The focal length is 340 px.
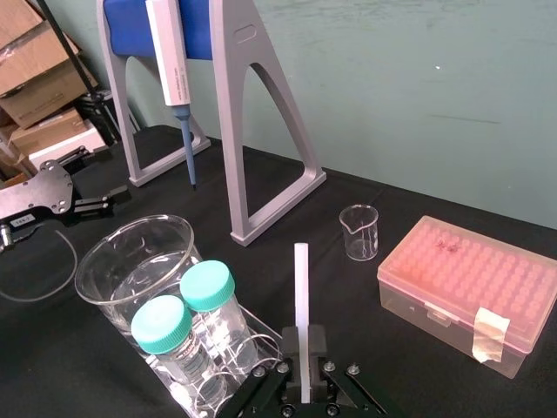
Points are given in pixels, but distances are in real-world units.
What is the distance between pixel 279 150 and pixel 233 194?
0.616 meters

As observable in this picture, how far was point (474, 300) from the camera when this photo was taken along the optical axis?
25.0cm

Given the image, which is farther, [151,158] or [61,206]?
[151,158]

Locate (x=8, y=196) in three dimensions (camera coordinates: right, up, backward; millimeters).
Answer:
(-293, 19, -363)

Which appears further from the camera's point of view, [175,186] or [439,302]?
[175,186]

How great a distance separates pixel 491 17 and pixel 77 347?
0.679m

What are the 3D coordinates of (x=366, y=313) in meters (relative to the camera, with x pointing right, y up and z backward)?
(0.079, -0.092, -0.317)

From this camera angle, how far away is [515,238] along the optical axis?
0.347 m

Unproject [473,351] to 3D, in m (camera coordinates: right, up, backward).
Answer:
(0.145, -0.103, -0.257)

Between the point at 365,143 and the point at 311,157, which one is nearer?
the point at 311,157

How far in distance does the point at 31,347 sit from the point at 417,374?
390 mm

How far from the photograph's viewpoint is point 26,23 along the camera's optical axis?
4.501 ft

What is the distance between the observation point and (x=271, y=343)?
300 mm

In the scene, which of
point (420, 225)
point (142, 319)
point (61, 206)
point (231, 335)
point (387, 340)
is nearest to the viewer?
point (142, 319)

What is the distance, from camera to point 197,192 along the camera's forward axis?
542mm

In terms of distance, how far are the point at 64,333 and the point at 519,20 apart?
0.701 metres

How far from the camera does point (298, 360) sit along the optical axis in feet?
0.496

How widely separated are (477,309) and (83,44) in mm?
1826

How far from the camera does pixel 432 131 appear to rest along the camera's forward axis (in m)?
0.653

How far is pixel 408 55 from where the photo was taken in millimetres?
597

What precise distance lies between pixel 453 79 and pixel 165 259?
0.544 metres

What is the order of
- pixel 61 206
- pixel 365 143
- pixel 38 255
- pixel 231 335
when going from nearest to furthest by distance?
1. pixel 231 335
2. pixel 61 206
3. pixel 38 255
4. pixel 365 143

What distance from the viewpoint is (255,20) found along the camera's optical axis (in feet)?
1.081
